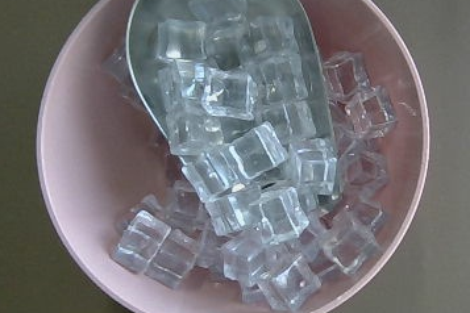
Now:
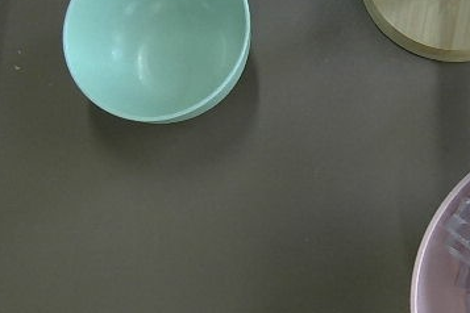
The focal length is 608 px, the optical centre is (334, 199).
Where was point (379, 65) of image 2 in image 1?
out of view
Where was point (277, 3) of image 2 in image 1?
out of view
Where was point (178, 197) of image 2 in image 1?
out of view
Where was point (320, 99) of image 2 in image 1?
out of view
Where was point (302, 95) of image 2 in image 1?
out of view
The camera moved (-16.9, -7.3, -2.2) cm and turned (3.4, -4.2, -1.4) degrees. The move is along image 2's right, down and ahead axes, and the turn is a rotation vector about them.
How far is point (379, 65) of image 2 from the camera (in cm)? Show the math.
In image 1: out of view, so can't triangulate
Depth ~ 46.4 cm
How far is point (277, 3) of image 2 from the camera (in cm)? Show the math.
In image 1: out of view, so can't triangulate
Depth ~ 47.9 cm
